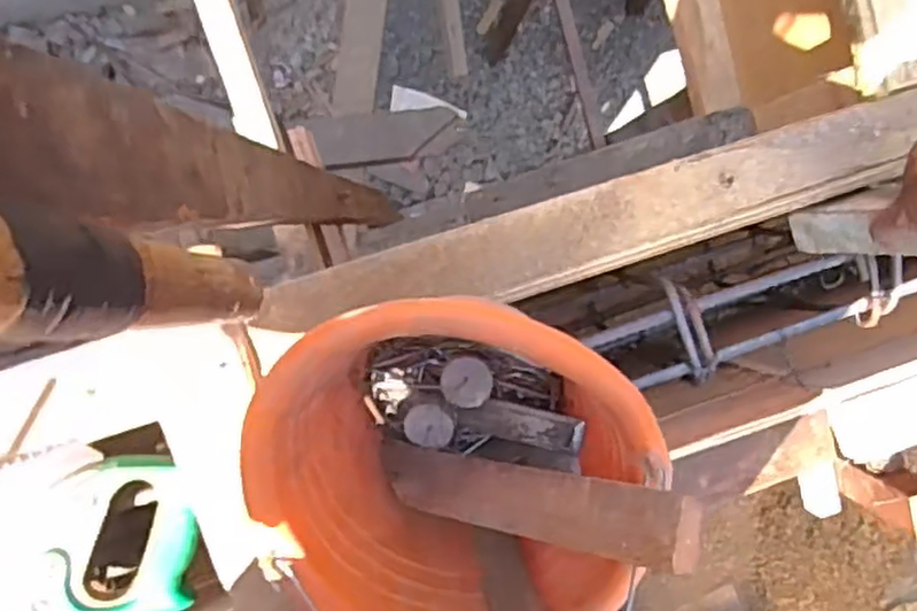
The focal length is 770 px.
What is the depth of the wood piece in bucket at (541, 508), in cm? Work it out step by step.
Edge pixels: (387, 476), (700, 540)
Physical size ≈ 20.5 cm
Size in pixels = √((700 - 387)² + (540 - 476)²) = 319 px
Distance = focal length · physical size / size in pixels = 770 · 20.5 / 319 = 49.5 cm
